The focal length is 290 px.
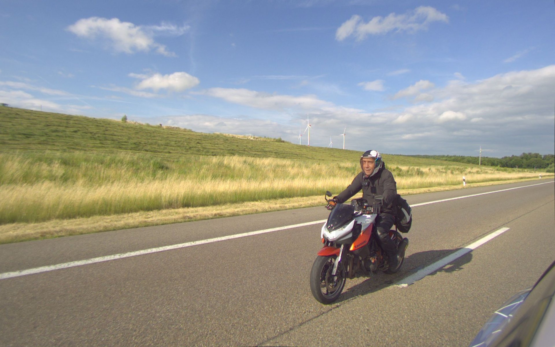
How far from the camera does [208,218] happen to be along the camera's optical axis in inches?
370

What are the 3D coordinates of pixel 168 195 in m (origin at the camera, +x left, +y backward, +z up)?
(4.43, -12.09, -1.03)

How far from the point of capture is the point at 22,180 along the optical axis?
1596 cm

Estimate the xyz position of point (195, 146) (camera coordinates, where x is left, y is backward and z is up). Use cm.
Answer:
(1270, -4657, 367)

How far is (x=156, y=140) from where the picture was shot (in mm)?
47163

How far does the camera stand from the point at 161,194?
12.5 meters

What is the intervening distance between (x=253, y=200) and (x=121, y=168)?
11496 mm

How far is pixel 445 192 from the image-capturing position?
1932 centimetres

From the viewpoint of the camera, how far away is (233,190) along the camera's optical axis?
1475 cm

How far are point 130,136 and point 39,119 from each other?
1552 cm

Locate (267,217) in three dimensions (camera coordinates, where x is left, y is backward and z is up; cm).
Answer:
(20, -937, -149)

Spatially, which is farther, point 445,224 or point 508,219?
point 508,219

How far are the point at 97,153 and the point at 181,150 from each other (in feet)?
43.0

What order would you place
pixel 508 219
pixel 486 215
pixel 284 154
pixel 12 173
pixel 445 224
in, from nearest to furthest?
pixel 445 224 → pixel 508 219 → pixel 486 215 → pixel 12 173 → pixel 284 154

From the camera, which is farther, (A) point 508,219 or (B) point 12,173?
(B) point 12,173

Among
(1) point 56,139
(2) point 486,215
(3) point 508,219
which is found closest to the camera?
(3) point 508,219

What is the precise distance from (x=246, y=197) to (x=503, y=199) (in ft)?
41.9

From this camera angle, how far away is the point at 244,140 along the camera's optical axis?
247 ft

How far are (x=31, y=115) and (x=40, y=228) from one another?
56945mm

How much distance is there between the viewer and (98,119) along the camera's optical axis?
212 feet

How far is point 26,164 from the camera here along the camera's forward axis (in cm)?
1796

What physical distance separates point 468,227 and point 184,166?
982 inches
